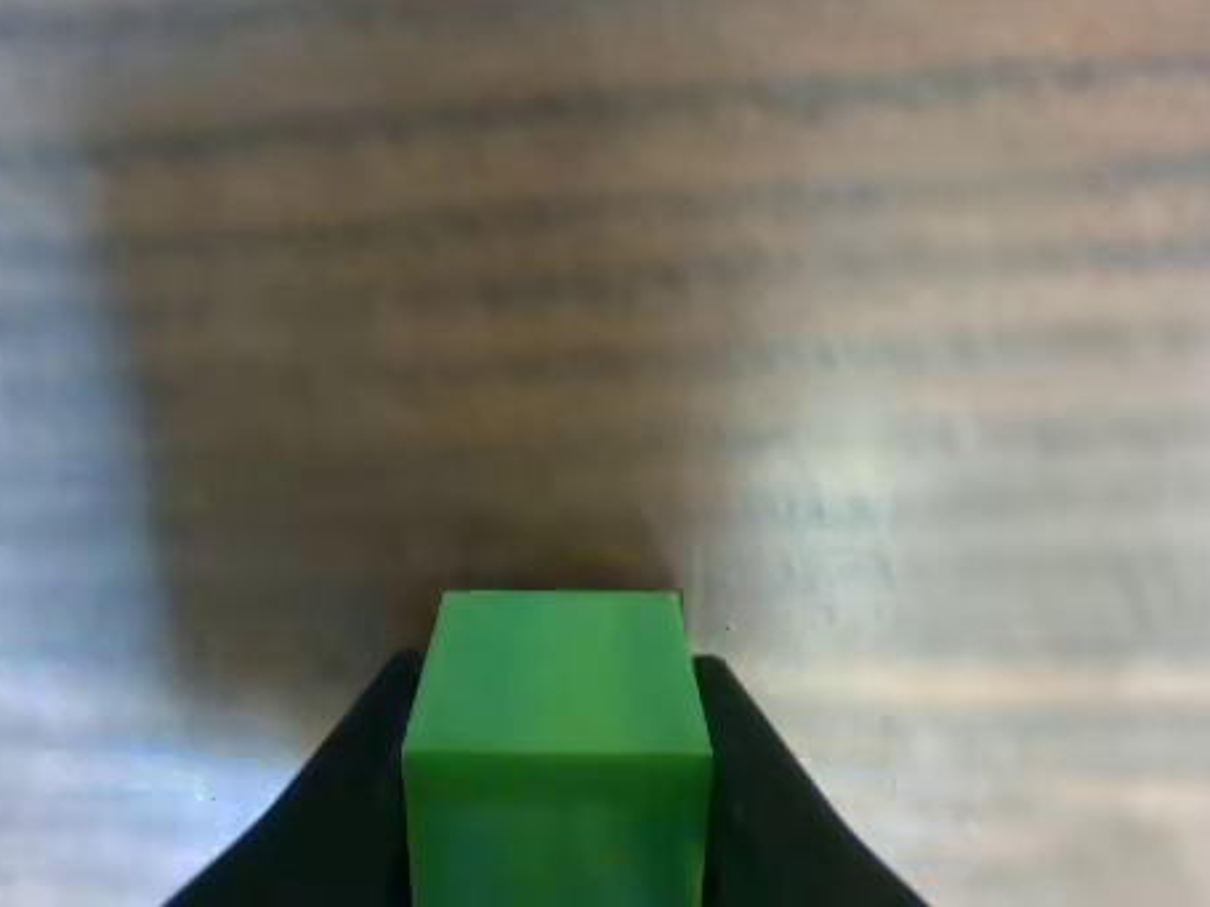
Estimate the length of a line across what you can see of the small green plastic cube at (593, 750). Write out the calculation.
True span ≈ 2.5 cm
Opposite edges: (402, 750), (708, 750)
Span in pixels = 708 - 402 = 306 px
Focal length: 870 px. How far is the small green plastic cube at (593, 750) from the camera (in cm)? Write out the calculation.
Distance = focal length · true span / span in pixels = 870 · 2.5 / 306 = 7.1 cm
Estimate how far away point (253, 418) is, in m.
0.095
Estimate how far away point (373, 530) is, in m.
0.100
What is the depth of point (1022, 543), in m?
0.103
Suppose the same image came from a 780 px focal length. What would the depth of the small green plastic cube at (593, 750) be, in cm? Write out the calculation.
Distance = focal length · true span / span in pixels = 780 · 2.5 / 306 = 6.4 cm
